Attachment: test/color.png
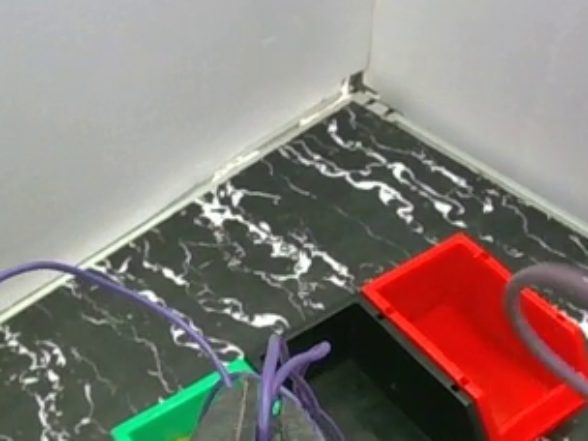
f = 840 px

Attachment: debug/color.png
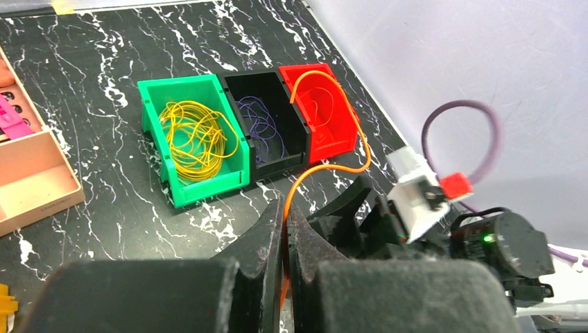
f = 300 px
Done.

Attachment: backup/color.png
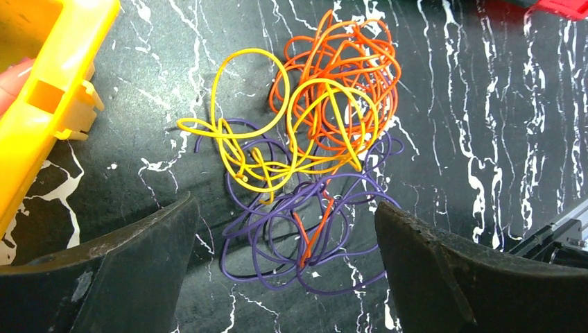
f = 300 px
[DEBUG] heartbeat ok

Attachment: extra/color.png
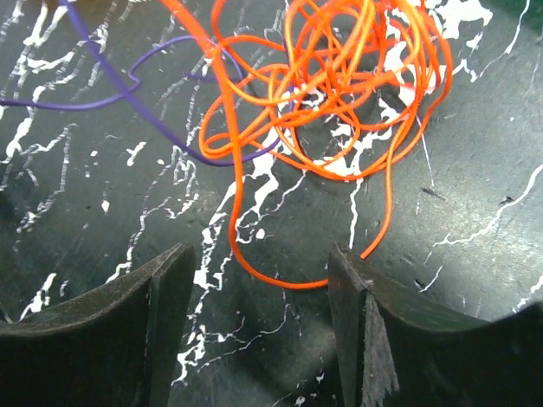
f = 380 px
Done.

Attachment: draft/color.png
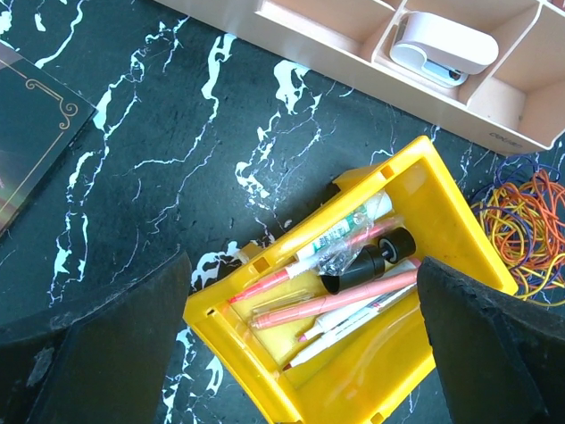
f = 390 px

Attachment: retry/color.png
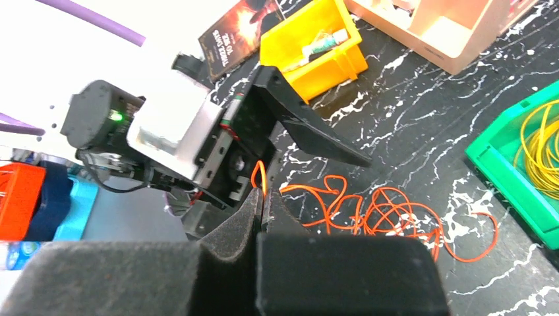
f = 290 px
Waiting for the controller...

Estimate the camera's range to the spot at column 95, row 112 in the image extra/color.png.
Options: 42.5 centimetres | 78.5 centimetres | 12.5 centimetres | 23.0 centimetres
23.0 centimetres
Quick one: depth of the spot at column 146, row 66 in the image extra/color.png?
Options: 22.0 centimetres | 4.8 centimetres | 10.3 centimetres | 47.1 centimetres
22.0 centimetres
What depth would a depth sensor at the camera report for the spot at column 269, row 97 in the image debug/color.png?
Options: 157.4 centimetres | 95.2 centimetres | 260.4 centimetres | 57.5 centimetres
57.5 centimetres
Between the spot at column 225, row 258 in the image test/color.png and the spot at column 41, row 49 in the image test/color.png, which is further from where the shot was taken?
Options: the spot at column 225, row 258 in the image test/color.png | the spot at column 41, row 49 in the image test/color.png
the spot at column 225, row 258 in the image test/color.png
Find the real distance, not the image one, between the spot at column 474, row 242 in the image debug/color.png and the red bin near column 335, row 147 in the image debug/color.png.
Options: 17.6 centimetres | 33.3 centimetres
33.3 centimetres
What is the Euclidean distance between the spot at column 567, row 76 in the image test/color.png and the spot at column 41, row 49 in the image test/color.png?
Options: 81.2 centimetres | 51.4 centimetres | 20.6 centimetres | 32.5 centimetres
51.4 centimetres
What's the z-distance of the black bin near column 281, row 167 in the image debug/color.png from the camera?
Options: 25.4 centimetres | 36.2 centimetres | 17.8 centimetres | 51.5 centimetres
51.5 centimetres
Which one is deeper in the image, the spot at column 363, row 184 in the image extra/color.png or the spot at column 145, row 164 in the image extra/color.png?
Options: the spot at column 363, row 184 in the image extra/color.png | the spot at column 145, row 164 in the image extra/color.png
the spot at column 145, row 164 in the image extra/color.png
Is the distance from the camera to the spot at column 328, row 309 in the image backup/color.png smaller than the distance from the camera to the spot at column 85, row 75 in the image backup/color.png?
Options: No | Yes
No
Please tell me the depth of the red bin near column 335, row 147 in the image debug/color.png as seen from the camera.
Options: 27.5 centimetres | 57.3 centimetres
57.3 centimetres
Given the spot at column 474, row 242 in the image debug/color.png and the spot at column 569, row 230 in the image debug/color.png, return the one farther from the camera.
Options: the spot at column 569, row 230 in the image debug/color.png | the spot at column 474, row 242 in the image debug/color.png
the spot at column 569, row 230 in the image debug/color.png
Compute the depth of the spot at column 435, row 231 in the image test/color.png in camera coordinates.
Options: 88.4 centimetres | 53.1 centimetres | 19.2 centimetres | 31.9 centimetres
88.4 centimetres
